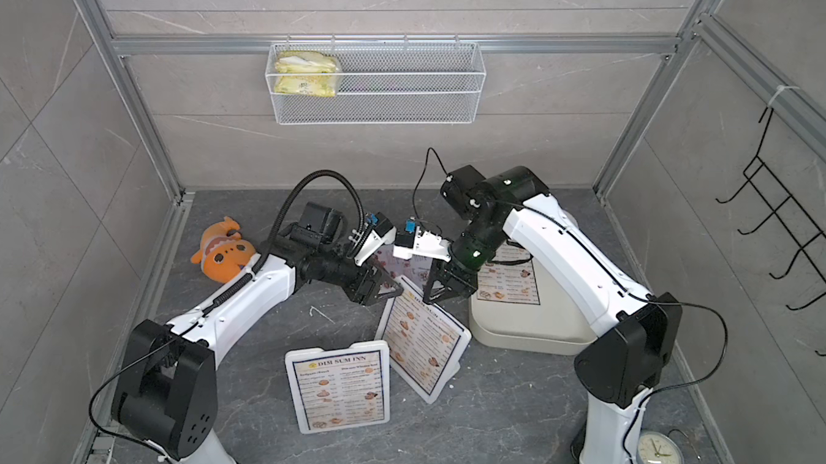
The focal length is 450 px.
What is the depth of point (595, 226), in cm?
115.8
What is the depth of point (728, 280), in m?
0.86
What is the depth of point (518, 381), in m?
0.90
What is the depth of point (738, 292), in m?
0.83
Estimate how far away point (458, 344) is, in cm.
74.9
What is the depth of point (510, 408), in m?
0.86
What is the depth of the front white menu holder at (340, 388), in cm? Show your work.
True span: about 17.3 cm
Edges: (290, 393), (391, 382)
Span in pixels = sqrt((391 - 290)^2 + (393 - 382)^2) = 102 px
Depth = focal length * true span / span in pixels = 450 * 17.3 / 102 = 76.3 cm
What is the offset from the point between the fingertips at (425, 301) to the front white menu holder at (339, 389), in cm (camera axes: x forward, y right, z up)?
0.0, -14.8, -15.0
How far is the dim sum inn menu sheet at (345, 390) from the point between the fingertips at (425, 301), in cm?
20.5
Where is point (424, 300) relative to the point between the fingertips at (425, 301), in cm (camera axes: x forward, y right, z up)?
-0.9, -0.3, 0.3
